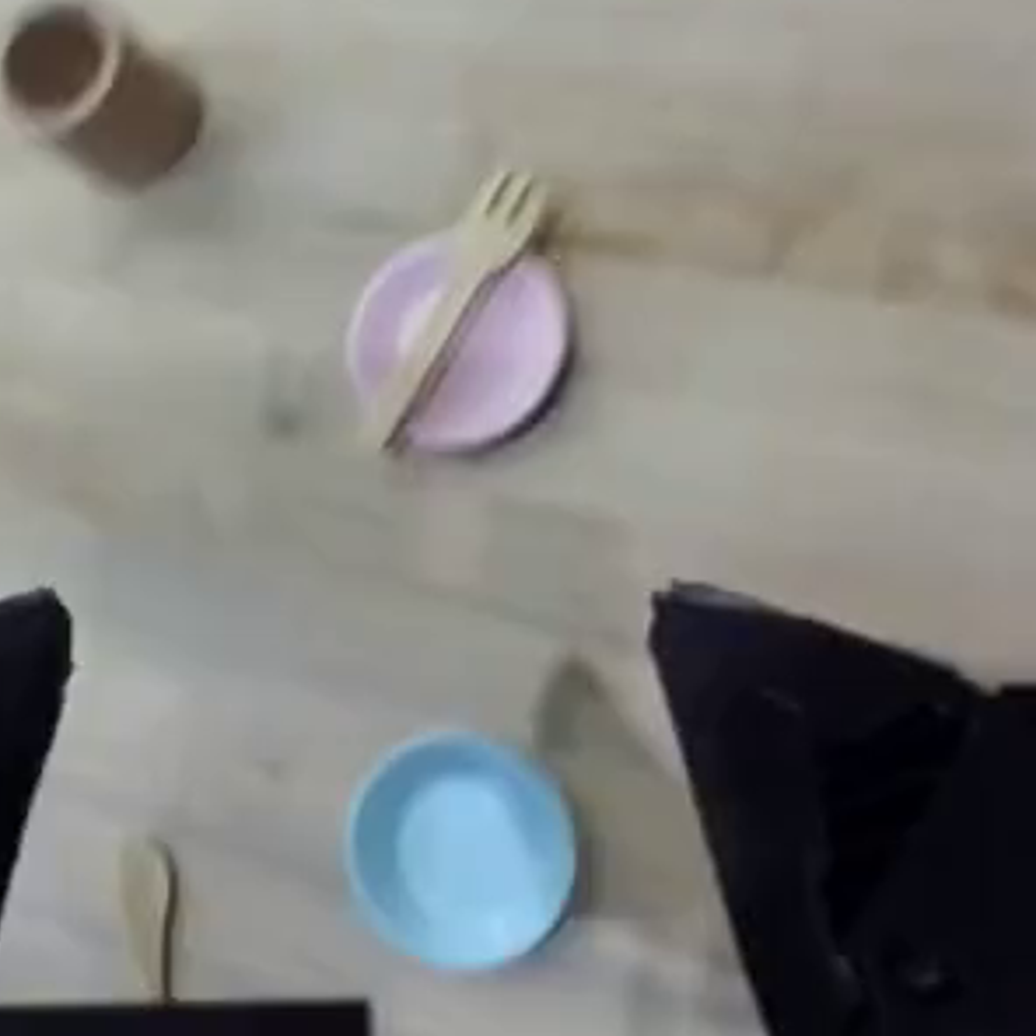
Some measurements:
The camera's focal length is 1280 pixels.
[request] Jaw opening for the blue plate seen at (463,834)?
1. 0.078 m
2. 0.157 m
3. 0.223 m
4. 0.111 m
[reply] 1
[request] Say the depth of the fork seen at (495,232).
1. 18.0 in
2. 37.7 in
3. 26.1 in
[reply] 1
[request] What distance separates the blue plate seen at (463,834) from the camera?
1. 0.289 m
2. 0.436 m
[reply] 2
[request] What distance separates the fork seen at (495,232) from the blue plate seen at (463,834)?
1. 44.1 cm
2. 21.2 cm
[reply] 2
